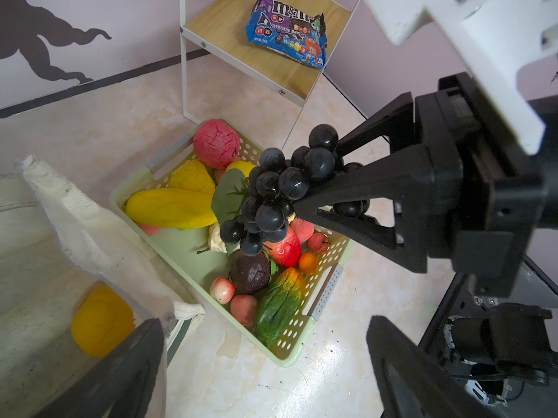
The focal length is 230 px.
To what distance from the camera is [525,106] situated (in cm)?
8.9

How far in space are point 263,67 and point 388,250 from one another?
29.9 cm

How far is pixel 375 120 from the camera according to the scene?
0.149m

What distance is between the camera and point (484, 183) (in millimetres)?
90

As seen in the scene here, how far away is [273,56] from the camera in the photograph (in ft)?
1.127

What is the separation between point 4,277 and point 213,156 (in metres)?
0.248

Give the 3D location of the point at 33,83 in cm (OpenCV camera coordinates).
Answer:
(-43.0, -20.4, 37.0)

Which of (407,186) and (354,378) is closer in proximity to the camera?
(407,186)

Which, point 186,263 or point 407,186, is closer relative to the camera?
point 407,186

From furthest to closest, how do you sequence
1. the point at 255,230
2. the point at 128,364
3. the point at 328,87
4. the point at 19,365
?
the point at 328,87
the point at 19,365
the point at 255,230
the point at 128,364

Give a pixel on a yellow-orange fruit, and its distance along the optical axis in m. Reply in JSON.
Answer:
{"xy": [102, 322], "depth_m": 0.243}

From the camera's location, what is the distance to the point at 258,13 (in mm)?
332

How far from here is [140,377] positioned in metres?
0.081

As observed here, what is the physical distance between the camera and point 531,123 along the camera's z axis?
0.293 feet

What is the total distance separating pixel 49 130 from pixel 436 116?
0.522 meters

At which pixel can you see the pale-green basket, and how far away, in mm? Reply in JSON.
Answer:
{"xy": [287, 358], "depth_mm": 277}

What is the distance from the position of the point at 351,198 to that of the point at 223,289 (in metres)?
0.257

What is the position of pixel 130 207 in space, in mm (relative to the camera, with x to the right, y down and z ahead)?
(-189, -2, 286)

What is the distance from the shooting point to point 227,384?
1.043ft
